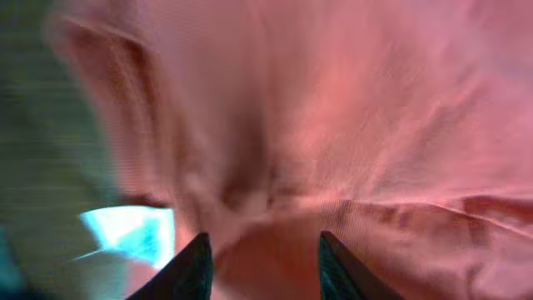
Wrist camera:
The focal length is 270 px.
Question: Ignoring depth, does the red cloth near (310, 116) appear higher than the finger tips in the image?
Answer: yes

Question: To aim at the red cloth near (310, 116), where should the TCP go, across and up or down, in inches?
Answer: 0.7 inches right and 1.4 inches up

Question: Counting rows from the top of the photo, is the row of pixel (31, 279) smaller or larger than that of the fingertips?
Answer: larger

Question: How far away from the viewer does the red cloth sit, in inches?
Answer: 4.4 inches

